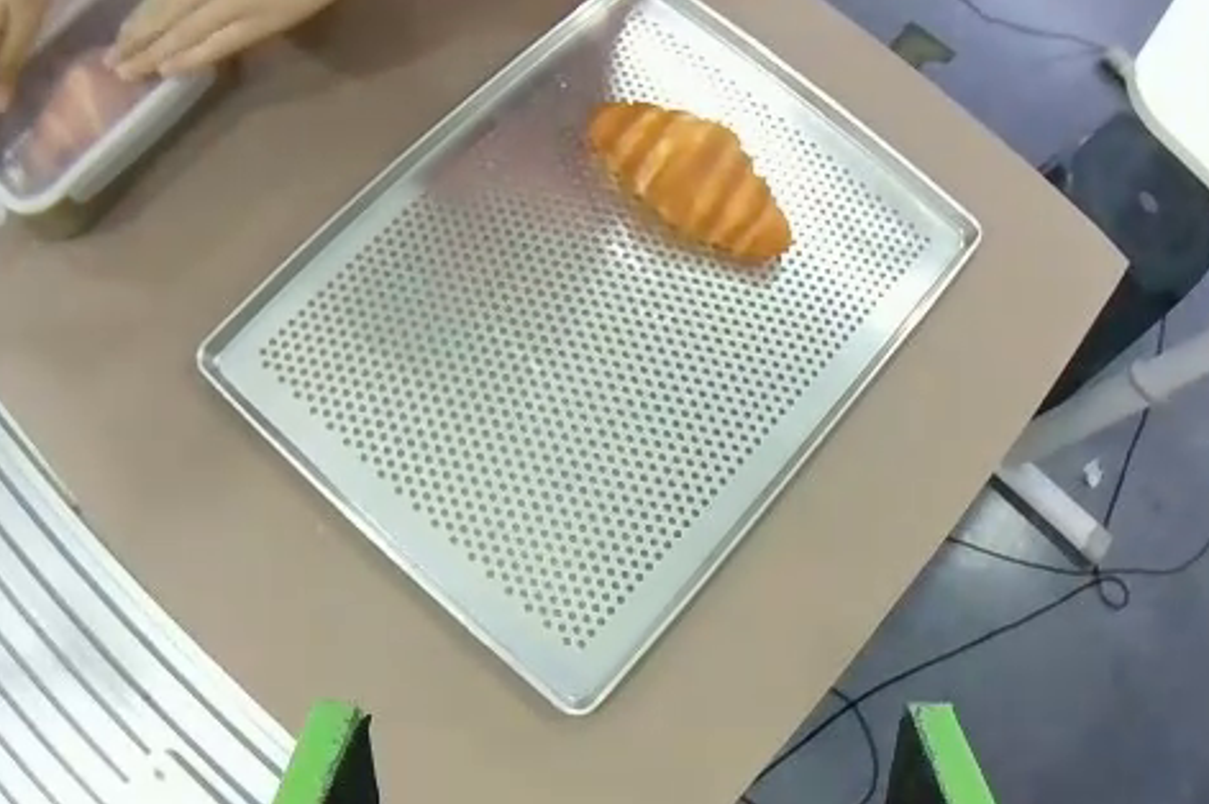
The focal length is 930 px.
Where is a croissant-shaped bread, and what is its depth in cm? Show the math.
Pixel: (687, 175)
Edge pixels: (610, 104), (783, 255)
Apparent size = sqrt((783 - 610)^2 + (255 - 104)^2) = 230 px
Actual size: about 14.2 cm
Depth = focal length * actual size / apparent size = 930 * 14.2 / 230 = 57.4 cm
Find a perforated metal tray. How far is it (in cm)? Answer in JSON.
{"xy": [505, 416], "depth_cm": 52.4}
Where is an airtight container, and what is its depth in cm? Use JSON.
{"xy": [70, 129], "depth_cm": 50.1}
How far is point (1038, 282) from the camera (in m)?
0.585
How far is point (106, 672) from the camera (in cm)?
59.5
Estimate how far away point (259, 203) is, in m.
0.539
